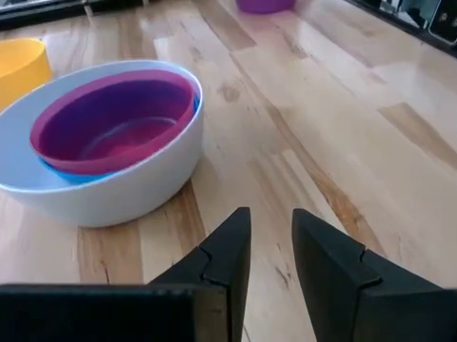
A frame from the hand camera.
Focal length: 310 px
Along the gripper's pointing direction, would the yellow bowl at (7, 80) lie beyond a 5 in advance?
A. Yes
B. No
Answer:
A.
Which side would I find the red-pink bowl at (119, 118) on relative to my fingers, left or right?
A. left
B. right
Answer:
A.
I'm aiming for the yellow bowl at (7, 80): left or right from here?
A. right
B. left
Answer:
B.
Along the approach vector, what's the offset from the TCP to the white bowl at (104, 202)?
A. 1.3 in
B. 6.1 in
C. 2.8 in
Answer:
C.
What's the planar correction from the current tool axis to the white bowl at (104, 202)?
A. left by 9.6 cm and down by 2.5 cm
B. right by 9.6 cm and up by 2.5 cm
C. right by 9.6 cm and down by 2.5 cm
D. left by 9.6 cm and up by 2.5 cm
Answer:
A.
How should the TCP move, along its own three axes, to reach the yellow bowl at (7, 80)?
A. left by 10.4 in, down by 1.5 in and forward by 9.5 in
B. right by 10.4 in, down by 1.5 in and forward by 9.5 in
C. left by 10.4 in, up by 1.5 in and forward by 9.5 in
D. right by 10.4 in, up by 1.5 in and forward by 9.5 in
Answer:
C.
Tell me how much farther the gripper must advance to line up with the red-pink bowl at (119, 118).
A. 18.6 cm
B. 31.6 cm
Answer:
A.
